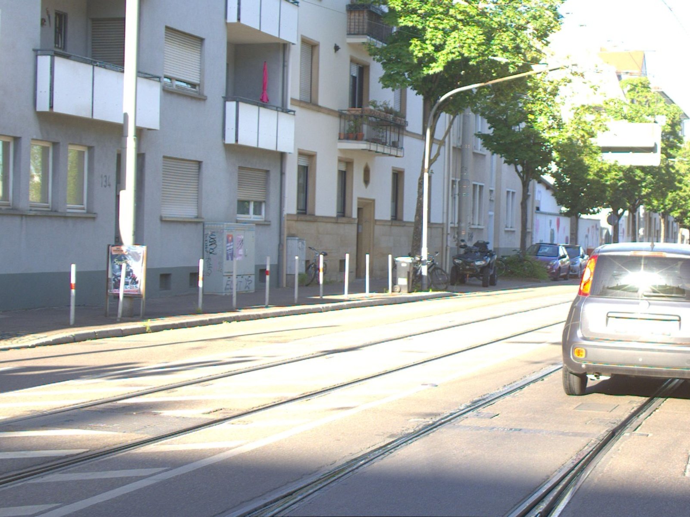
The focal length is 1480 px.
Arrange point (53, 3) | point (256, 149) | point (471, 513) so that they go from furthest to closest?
point (256, 149) > point (53, 3) > point (471, 513)

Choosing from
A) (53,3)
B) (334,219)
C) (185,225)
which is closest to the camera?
(53,3)

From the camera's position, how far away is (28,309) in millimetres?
25804

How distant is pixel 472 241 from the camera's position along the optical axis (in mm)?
50726

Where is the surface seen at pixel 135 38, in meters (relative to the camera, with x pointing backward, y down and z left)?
(-31.02, -4.59, 4.40)

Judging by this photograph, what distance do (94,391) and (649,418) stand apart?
5138mm

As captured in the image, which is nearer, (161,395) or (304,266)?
(161,395)

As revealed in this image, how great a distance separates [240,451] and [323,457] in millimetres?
602

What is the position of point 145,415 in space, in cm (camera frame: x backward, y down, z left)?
(-1210, 128, 163)

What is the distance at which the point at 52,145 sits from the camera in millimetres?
30024

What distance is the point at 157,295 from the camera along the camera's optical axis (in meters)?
25.8

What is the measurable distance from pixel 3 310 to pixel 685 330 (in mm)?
14401

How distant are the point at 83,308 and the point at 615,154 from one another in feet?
157

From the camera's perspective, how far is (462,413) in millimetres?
12956

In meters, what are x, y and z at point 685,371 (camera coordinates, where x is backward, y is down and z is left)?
(-13.21, 1.01, -3.05)

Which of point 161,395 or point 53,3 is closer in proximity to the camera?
point 161,395

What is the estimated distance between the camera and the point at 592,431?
11951mm

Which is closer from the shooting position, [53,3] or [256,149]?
[53,3]

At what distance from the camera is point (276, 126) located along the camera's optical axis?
119 feet

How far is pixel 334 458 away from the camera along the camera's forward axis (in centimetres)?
1017

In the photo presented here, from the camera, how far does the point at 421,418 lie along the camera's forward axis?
12.4 metres

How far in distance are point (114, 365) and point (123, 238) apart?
1310cm

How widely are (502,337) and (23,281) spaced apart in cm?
868
